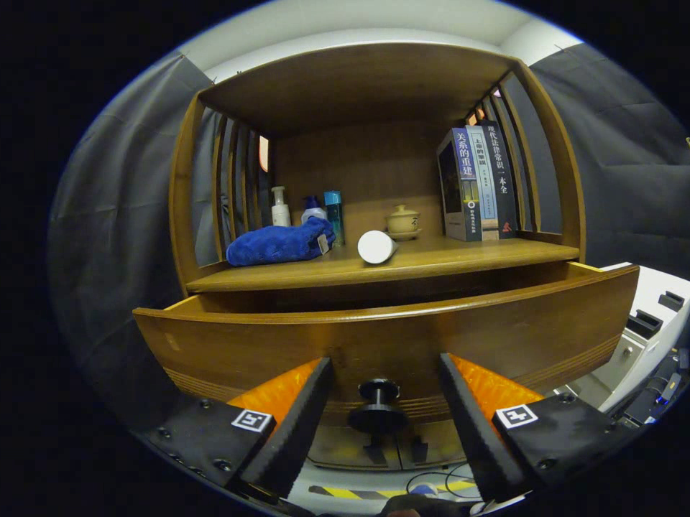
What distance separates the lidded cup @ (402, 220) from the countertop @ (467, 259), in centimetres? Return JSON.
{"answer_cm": 26.4}

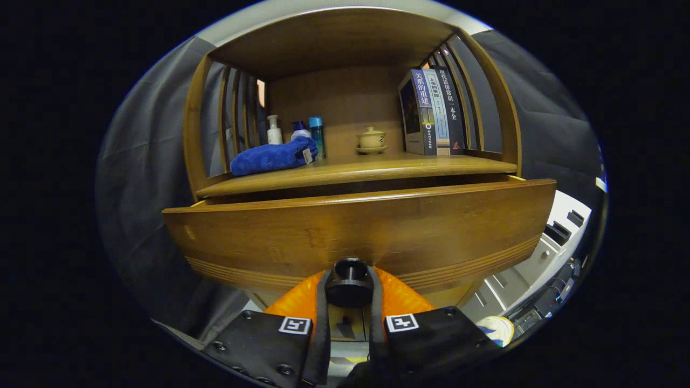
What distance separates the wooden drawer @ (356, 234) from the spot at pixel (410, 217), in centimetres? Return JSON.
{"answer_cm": 5.0}

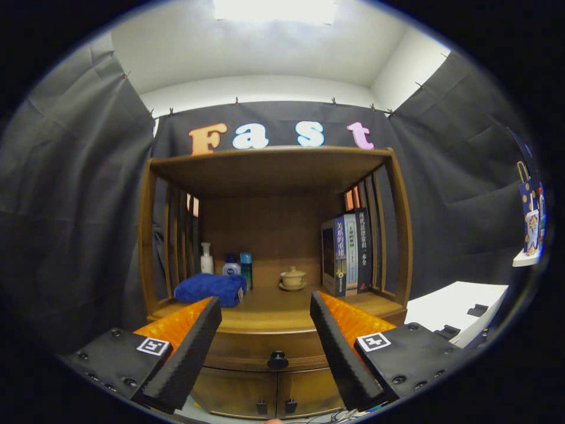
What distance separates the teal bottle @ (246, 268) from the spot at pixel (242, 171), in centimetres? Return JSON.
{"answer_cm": 37.4}

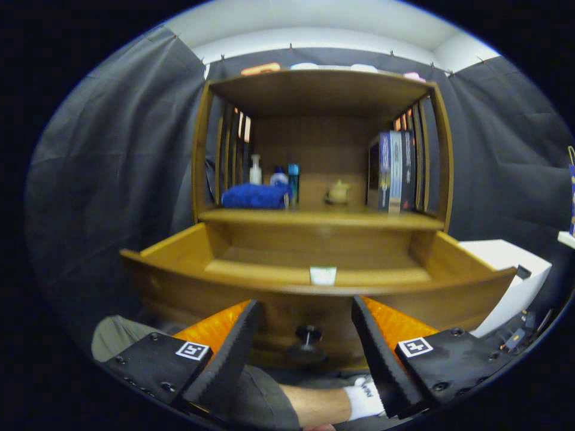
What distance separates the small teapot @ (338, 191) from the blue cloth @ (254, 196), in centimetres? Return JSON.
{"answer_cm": 27.1}

